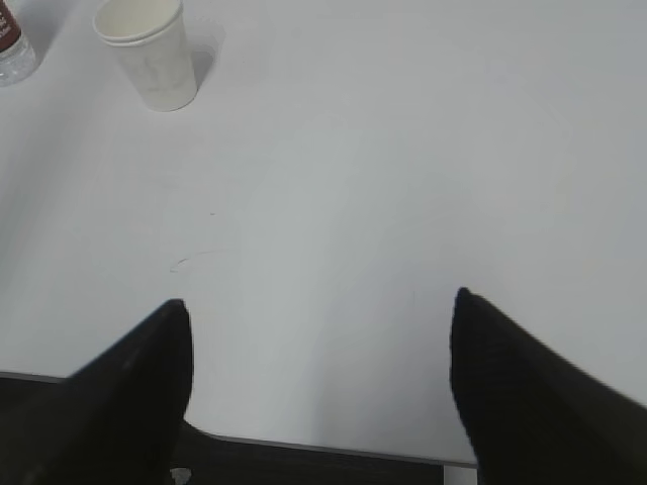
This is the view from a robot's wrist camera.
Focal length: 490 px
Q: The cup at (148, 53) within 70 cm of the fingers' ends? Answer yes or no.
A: Yes.
